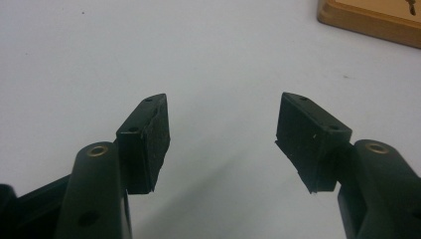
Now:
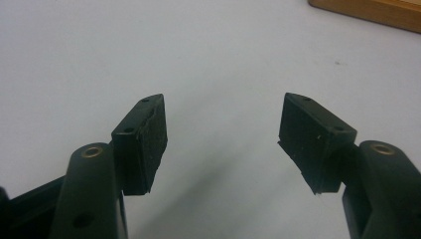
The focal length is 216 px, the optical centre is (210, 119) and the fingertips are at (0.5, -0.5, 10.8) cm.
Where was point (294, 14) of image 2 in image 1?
[304, 30]
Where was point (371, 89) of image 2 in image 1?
[378, 101]
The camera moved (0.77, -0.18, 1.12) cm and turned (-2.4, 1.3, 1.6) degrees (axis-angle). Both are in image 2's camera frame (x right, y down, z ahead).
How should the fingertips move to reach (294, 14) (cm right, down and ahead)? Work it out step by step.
Same point in image 1: (304, 30)
Lens distortion: small
Without the rotation = (304, 30) rotated by (2.4, -1.3, -1.6) degrees = (297, 18)
Disparity in y = 18 - 14 = 4 px, too small to triangulate
Depth ≈ 21.9 cm
Right of the camera = (x - centre x) · depth / focal length = (294 - 210) · 21.9 / 216 = 8.5 cm
Down from the camera = (y - centre y) · depth / focal length = (14 - 119) · 21.9 / 216 = -10.6 cm
From the fingertips = (right, down, depth) - fingertips = (8.5, -10.6, 21.9) - (0.5, -0.5, 10.8) = (8.0, -10.1, 11.1) cm
Is that point where the fingertips would close? no
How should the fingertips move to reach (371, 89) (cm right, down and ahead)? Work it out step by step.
Same point in image 1: (378, 101)
Lens distortion: small
Without the rotation = (378, 101) rotated by (2.4, -1.3, -1.6) degrees = (370, 88)
Disparity in x = 370 - 371 = -1 px, too small to triangulate
Depth ≈ 18.5 cm
Right of the camera ≈ 14.0 cm
Down from the camera ≈ -2.6 cm
From the fingertips = (right, down, depth) - fingertips = (14.0, -2.6, 18.5) - (0.5, -0.5, 10.8) = (13.5, -2.1, 7.7) cm
Is that point where the fingertips would close? no
